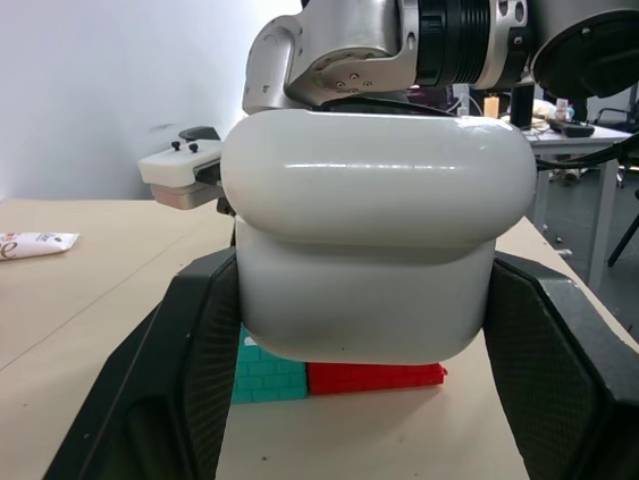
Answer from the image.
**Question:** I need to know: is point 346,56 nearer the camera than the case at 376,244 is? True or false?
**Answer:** false

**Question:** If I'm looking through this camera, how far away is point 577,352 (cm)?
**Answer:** 6.1

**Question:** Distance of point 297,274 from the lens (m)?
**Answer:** 0.083

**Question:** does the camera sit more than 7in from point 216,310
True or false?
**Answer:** false

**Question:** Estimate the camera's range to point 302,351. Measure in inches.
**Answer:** 3.5

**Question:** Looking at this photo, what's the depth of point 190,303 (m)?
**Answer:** 0.072

